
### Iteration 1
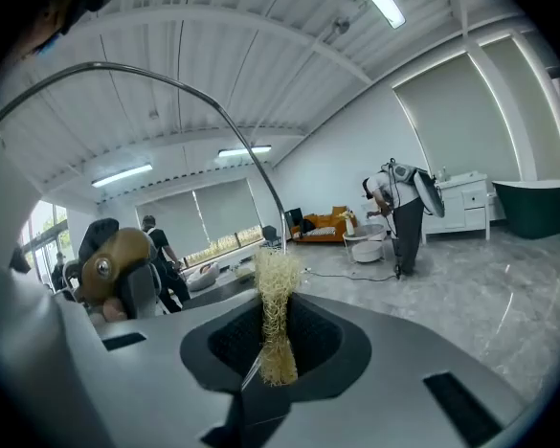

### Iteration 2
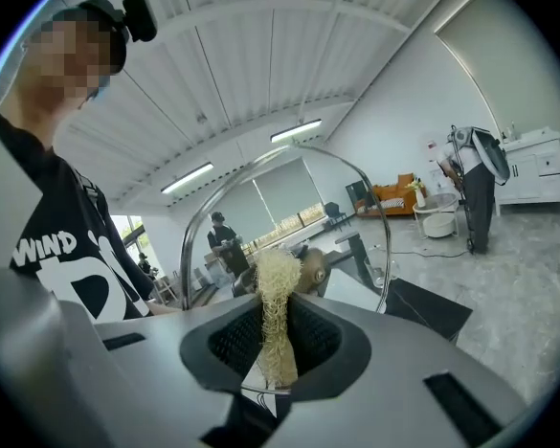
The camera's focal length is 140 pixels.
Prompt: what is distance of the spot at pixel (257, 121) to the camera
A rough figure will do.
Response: 2.3m.

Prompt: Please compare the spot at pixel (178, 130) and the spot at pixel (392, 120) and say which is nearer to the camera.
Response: The spot at pixel (178, 130).

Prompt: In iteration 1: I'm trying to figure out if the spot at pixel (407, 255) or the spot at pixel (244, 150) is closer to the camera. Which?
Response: The spot at pixel (407, 255).

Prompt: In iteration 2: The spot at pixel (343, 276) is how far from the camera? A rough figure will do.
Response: 0.6m.

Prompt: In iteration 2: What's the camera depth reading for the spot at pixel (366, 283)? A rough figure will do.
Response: 0.5m.

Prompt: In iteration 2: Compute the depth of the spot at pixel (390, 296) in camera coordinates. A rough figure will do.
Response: 0.3m.

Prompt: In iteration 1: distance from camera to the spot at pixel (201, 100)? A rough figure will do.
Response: 1.5m.

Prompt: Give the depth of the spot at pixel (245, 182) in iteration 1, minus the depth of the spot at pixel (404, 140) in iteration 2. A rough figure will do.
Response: 2.5m.

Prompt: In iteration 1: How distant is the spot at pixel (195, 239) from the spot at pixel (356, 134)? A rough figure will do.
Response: 4.8m.

